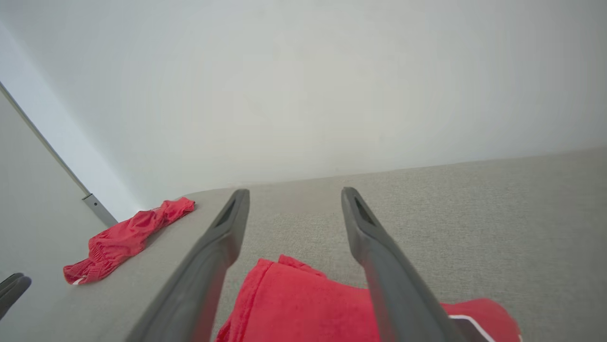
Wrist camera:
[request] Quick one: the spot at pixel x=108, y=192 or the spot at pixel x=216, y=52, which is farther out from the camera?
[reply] the spot at pixel x=108, y=192
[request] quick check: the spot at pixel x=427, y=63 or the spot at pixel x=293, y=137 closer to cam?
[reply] the spot at pixel x=427, y=63
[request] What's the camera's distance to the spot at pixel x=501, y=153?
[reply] 43.7 cm
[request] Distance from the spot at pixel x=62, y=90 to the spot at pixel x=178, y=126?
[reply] 59.1 cm
